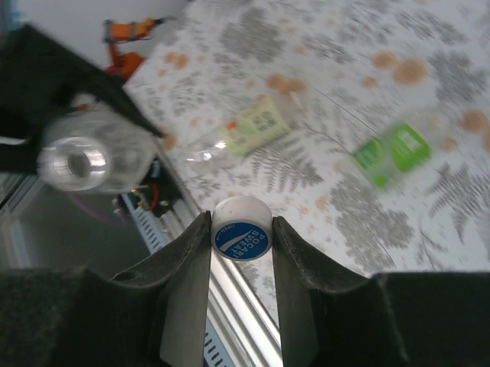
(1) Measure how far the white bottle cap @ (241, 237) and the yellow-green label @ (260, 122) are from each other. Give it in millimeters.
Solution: 337
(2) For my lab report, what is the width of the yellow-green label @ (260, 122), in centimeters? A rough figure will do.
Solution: 6
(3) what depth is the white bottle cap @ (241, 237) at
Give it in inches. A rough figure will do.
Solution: 5
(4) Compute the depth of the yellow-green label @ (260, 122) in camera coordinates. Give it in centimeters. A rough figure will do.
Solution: 45
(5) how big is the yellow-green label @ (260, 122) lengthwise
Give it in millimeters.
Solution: 99
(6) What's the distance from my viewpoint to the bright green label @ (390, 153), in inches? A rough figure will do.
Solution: 14
